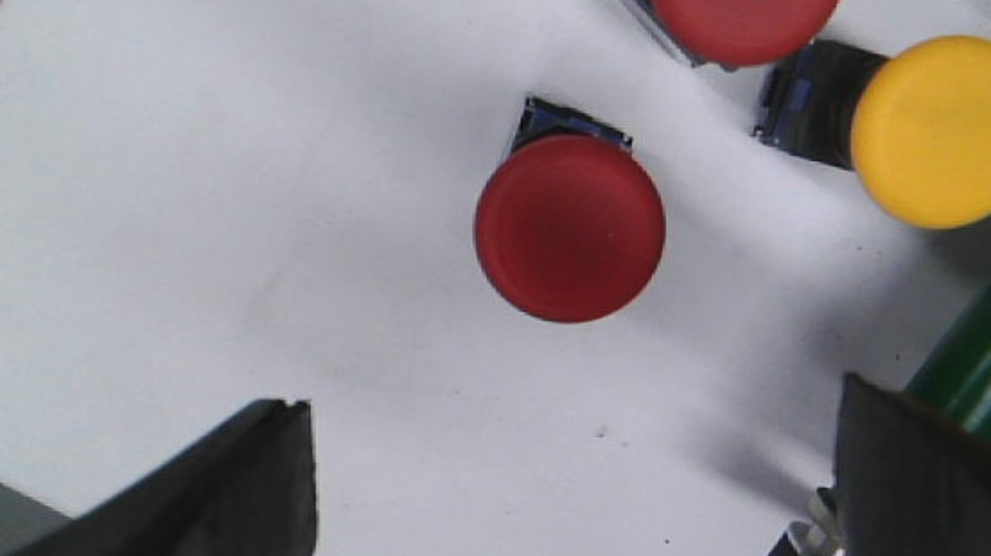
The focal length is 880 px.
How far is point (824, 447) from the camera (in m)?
0.274
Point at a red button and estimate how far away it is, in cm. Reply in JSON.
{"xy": [568, 219], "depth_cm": 17.3}
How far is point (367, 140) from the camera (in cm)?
24.0
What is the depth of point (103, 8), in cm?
22.6
